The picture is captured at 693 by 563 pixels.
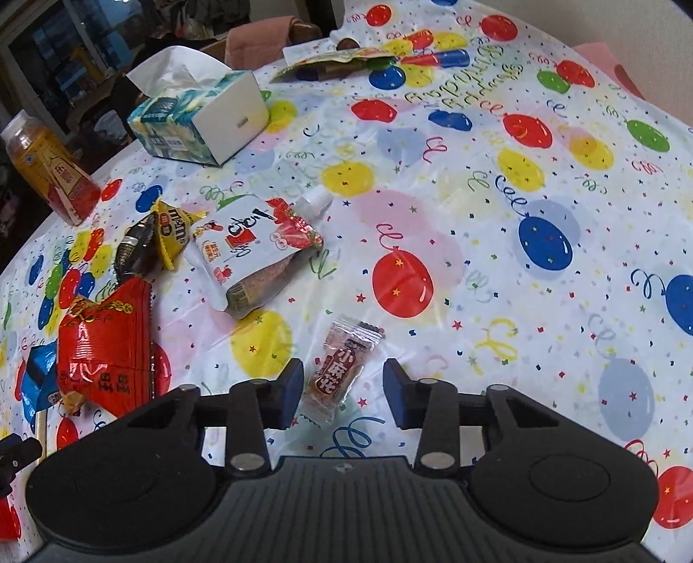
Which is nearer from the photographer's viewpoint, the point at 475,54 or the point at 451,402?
the point at 451,402

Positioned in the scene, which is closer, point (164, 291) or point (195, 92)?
point (164, 291)

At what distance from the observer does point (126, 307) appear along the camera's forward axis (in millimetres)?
189

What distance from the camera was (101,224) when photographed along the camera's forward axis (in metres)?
0.31

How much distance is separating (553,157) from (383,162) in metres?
0.15

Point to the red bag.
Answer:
(104, 341)

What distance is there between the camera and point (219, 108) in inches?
10.06

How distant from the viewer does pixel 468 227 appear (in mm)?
200

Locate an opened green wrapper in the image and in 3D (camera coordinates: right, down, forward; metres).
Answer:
(334, 64), at (-0.010, -0.273, 0.327)

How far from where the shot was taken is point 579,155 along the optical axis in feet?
0.68

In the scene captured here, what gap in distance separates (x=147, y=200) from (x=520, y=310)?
36.1 centimetres

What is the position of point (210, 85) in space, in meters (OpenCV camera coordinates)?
(-0.127, -0.196, 0.248)

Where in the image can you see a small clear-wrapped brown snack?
[335,370]

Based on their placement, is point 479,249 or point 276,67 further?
point 276,67

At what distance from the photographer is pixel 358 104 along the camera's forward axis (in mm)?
281

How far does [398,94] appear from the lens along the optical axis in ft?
0.98

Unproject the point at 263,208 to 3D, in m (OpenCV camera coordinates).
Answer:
(-0.054, -0.056, 0.216)

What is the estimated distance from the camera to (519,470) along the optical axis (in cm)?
4.8

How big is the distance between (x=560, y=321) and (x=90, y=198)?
1.675 feet

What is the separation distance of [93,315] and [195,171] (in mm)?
192
